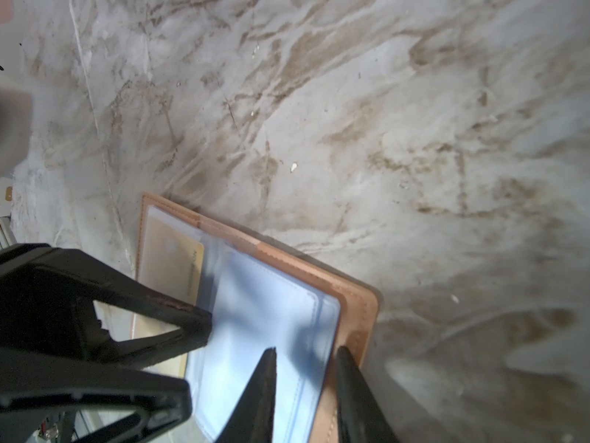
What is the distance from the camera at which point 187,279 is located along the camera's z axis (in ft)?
0.496

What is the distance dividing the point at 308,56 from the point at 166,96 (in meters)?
0.109

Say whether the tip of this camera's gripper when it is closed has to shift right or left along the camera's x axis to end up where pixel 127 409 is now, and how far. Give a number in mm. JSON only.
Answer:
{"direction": "left", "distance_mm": 58}

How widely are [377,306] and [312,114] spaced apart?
0.076 m

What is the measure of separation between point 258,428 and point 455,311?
0.065 metres

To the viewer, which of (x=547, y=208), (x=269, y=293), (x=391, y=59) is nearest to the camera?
(x=547, y=208)

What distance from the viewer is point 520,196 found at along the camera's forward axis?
0.066 meters

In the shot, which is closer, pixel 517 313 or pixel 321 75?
pixel 517 313

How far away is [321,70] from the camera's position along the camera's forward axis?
101mm

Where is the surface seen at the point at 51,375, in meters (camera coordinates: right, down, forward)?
(-0.067, 0.040, 0.072)

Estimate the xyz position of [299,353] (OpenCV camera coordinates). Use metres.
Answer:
(0.002, 0.051, 0.104)

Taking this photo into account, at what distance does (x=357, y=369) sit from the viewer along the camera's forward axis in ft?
0.265

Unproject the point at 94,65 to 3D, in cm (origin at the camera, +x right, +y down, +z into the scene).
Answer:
(-17.7, -12.9, 22.8)

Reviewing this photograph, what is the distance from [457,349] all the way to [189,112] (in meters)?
0.169

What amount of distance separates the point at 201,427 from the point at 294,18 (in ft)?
0.682

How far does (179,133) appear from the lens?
0.517 ft

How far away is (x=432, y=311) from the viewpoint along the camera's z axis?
80mm

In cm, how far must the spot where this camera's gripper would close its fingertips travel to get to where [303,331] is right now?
1.1

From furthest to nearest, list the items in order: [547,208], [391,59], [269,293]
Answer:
[269,293] > [391,59] > [547,208]

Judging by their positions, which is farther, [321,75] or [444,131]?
[321,75]

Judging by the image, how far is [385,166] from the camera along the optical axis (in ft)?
0.287

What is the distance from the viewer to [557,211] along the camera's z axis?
0.062m

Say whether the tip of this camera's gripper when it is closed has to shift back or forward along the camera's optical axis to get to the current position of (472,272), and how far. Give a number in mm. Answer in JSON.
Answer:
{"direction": "back", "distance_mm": 22}

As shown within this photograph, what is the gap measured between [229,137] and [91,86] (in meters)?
0.194

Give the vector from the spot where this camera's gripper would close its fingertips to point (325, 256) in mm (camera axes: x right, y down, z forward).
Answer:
(8, -37, 6)

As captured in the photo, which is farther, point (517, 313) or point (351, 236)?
point (351, 236)

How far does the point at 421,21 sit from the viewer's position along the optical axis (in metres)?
0.080
